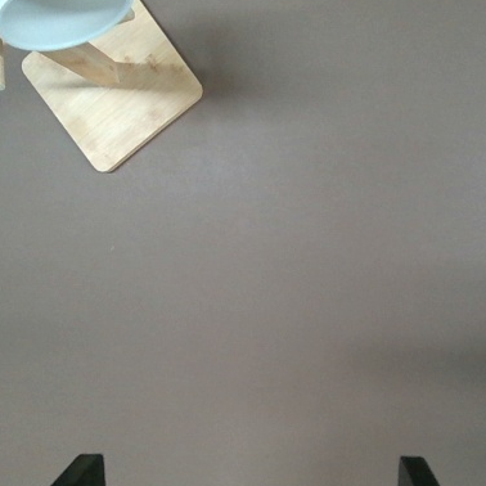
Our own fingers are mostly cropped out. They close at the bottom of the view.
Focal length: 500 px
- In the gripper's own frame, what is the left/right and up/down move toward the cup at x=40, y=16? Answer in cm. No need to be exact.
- It's 14 cm left and 22 cm up.
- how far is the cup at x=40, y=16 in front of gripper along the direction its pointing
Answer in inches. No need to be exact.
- 6 in forward.
